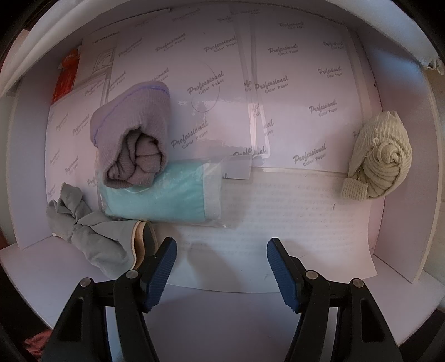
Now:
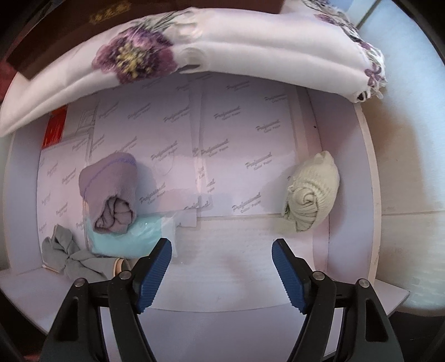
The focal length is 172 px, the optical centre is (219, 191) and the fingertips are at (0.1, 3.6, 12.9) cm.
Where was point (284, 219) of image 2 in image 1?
[354, 179]
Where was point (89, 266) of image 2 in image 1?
[101, 233]
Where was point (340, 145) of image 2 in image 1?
[404, 109]
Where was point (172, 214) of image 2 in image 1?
[219, 160]
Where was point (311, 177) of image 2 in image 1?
[394, 133]
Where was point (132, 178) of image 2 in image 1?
[164, 108]
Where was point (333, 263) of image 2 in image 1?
[384, 243]
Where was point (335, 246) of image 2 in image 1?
[389, 223]
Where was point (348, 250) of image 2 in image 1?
[404, 230]
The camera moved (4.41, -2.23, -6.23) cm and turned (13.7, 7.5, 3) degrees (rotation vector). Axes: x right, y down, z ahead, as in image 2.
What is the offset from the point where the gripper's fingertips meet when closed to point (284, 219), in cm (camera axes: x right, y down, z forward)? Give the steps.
In image 1: (354, 179)
Lens distortion: too large to triangulate
Depth by eye ~ 24.3 cm
Right of the camera ~ 9.7 cm
Down from the camera ~ 4.1 cm
From the fingertips = (right, down, depth) - fingertips = (9.7, 4.1, 24.3) - (0.1, 3.6, 12.9) = (9.6, 0.5, 11.4) cm
If I closed now, would that point be between the fingertips? no
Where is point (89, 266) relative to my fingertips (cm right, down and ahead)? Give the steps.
In image 1: (101, 233)
Lens distortion: too large to triangulate
Depth by eye ~ 21.2 cm
Right of the camera ~ -22.6 cm
Down from the camera ~ 13.0 cm
From the fingertips = (right, down, depth) - fingertips = (-22.6, 13.0, 21.2) - (0.1, 3.6, 12.9) = (-22.7, 9.4, 8.3) cm
If I closed now, would that point be between the fingertips? no
